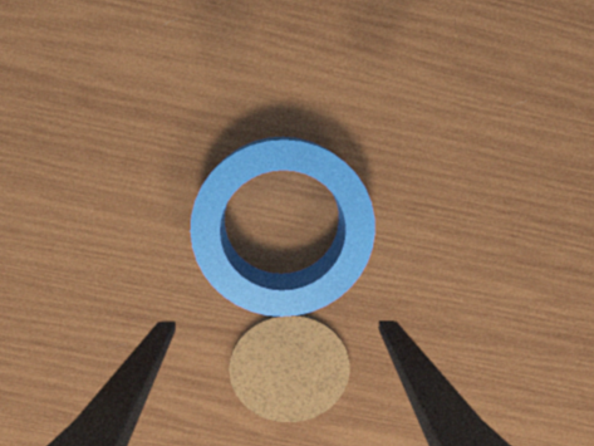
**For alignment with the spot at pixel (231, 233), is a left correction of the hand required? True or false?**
True

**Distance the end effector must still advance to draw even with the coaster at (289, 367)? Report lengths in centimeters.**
11.4 centimeters

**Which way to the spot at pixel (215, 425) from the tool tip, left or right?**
Left

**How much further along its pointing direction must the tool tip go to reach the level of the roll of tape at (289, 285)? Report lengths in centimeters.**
10.0 centimeters

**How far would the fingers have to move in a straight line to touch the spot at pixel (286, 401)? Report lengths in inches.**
7.0 inches

